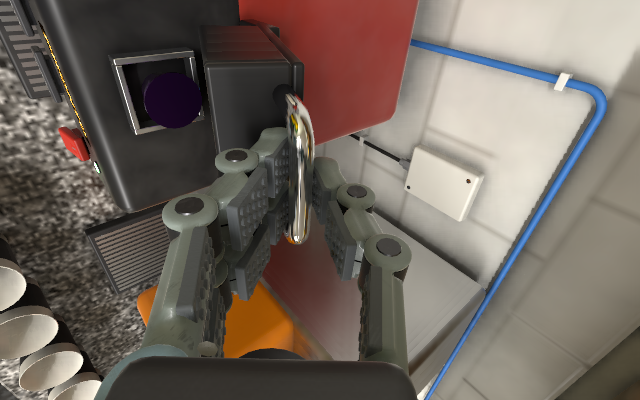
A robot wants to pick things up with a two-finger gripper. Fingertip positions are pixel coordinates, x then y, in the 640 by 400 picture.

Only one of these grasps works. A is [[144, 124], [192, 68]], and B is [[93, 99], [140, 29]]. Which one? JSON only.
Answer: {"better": "A", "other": "slips"}

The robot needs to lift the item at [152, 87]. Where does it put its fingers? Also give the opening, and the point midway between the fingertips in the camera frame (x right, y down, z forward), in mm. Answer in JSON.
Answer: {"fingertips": [[135, 124], [190, 59]], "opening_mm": 59, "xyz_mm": [-109, -75, 227]}

